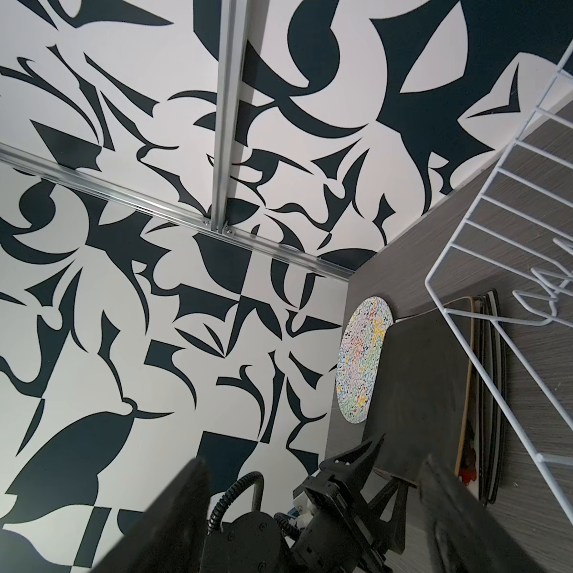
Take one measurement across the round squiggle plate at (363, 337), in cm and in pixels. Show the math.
Physical size ≈ 25.5 cm
Edges: (343, 415), (377, 297)
Apparent size = √((377 − 343)² + (415 − 297)²) = 123 px
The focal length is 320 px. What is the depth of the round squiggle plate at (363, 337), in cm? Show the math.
Distance = focal length × physical size / apparent size = 320 × 25.5 / 123 = 66.3 cm
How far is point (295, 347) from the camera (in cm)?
88.5
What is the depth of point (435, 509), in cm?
8.4
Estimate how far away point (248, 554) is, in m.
0.24
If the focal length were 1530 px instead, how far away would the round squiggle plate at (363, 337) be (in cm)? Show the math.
Distance = focal length × physical size / apparent size = 1530 × 25.5 / 123 = 317.2 cm
